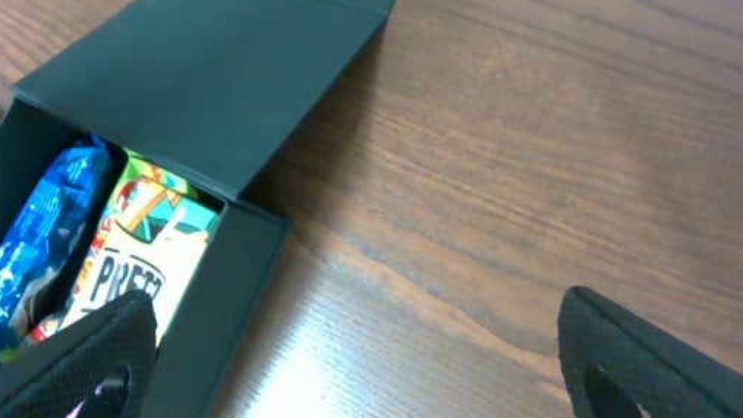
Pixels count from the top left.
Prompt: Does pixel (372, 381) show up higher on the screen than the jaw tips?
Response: No.

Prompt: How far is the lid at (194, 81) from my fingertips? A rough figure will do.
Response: The lid at (194, 81) is 0.26 meters away.

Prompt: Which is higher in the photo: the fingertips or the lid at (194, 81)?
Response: The lid at (194, 81) is higher in the photo.

